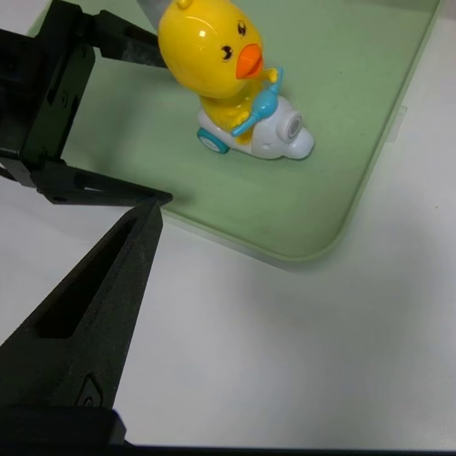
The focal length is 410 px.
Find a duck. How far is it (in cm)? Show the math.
Position in the image: (209, 37)
Edges: (181, 84), (252, 22)
Size in pixels = sqrt((252 - 181)**2 + (84 - 22)**2) = 94 px
True size ~ 5.3 cm
Distance from the camera = focal length * true size / size in pixels = 410 * 5.3 / 94 = 23.1 cm
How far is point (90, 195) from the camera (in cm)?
23.8
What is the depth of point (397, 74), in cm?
30.6
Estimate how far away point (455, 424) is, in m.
0.223
